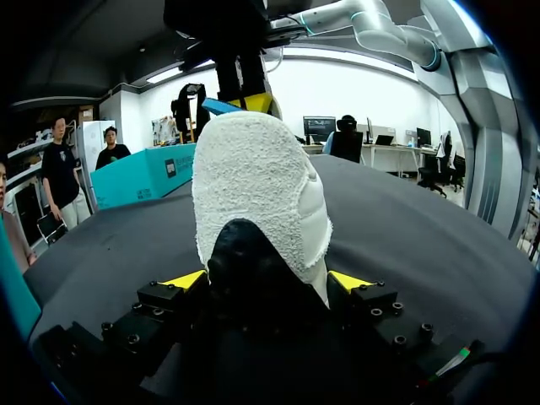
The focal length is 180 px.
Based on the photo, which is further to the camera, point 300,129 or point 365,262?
point 300,129

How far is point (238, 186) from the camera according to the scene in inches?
2.96

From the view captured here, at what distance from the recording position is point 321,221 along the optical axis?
0.08 m

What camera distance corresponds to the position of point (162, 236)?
21.9 cm

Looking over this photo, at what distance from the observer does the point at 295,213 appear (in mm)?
75

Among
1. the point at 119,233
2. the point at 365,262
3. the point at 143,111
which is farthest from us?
the point at 143,111

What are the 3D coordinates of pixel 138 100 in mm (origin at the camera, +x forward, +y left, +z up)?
(2599, 2846, 2319)

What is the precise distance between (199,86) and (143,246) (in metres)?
2.62

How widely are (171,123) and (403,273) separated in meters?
3.85

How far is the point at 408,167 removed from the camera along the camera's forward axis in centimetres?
311.3

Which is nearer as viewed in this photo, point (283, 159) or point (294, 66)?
point (283, 159)

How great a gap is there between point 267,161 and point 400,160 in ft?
14.10

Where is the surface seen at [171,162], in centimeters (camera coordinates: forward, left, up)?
(48.9, 30.4, 13.9)

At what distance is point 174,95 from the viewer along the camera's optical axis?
2682 mm

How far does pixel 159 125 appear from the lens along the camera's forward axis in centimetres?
288.1

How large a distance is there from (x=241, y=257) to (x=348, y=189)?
0.32 meters

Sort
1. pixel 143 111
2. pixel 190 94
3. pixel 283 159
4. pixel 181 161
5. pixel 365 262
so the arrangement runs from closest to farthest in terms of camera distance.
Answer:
pixel 283 159, pixel 365 262, pixel 181 161, pixel 190 94, pixel 143 111

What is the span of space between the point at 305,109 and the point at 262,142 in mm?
3338

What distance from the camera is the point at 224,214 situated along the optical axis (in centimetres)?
7.7

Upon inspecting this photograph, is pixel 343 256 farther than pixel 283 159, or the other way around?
pixel 343 256

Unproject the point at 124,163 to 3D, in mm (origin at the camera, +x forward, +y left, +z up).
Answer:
(362, 398, 120)

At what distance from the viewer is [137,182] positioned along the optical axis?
384mm

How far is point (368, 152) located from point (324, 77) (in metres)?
1.66
